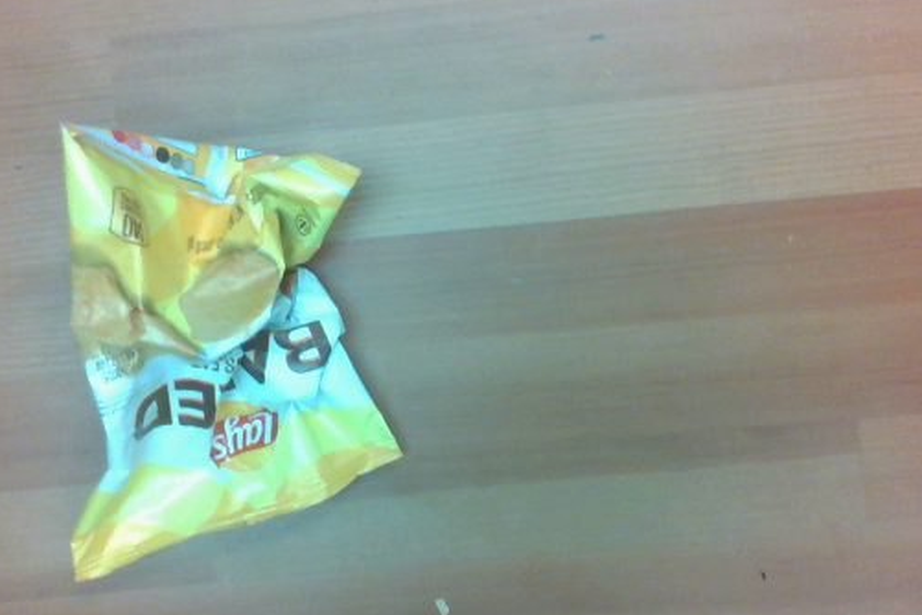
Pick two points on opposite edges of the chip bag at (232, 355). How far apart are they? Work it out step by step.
True span ≈ 13.6 cm
Opposite edges: (228, 148), (237, 525)
Span in the image = √((237 - 228)² + (525 - 148)²) = 377 px
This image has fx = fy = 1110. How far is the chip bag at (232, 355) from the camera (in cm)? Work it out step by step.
Depth = focal length × true span / span in the image = 1110 × 13.6 / 377 = 40.0 cm
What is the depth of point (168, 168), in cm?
39.4
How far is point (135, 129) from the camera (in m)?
0.436
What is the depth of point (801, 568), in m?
0.428
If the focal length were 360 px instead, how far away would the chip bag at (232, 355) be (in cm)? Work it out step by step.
Depth = focal length × true span / span in the image = 360 × 13.6 / 377 = 13.0 cm
